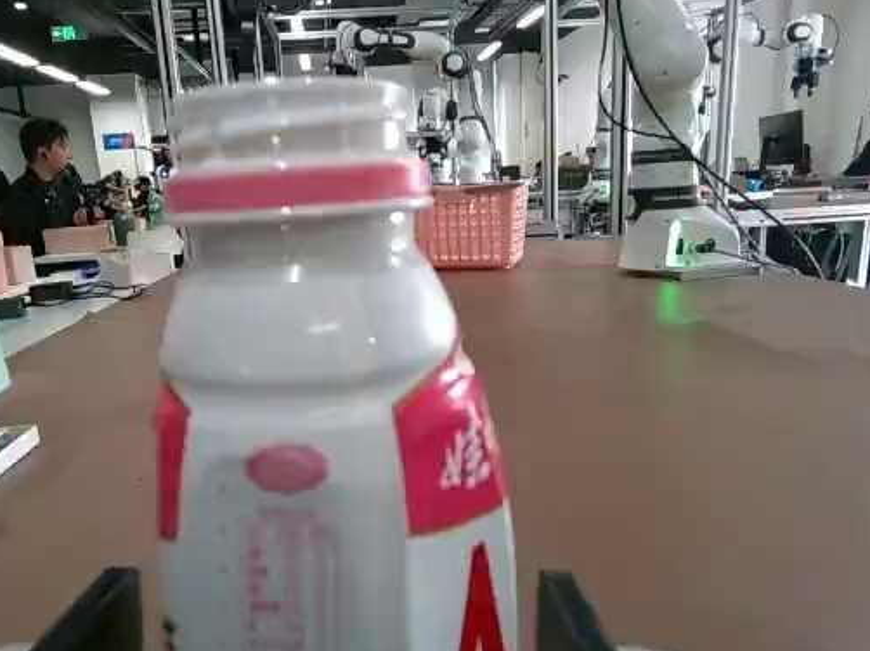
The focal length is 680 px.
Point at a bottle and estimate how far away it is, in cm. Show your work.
Pixel: (335, 457)
Opposite edges: (156, 436), (490, 415)
Span in the image = √((490 − 156)² + (436 − 415)²) = 335 px
True span ≈ 5.0 cm
Distance = focal length × true span ÷ span in the image = 680 × 5.0 ÷ 335 = 10.1 cm
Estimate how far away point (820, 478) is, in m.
0.393
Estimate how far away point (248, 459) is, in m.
0.096
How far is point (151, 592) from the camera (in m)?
0.324
